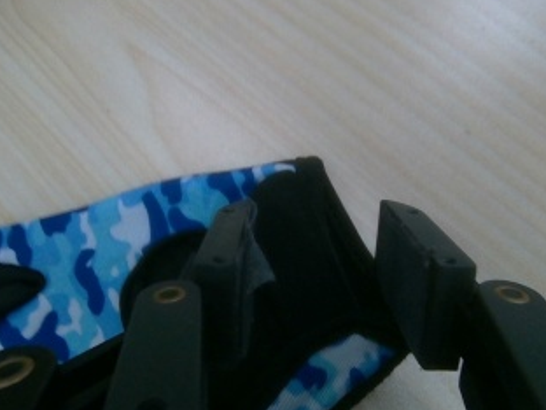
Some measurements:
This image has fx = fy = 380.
* **the blue camouflage glove at pixel <84, 239> depth value:** 10.3 centimeters
* **point <175, 49> depth value:** 15.0 centimeters
* **point <394, 144> depth value:** 13.9 centimeters
* **point <240, 386> depth value:** 8.7 centimeters
